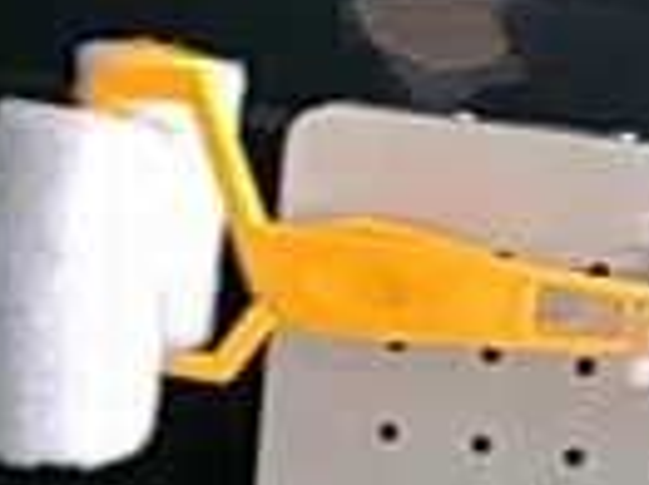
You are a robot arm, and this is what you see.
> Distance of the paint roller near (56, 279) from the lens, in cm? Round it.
33 cm
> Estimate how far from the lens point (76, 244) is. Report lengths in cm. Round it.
33 cm
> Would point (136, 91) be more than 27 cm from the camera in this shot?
Yes
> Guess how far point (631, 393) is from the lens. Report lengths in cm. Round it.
44 cm
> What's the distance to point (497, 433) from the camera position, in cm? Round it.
46 cm
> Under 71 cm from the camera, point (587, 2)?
Yes
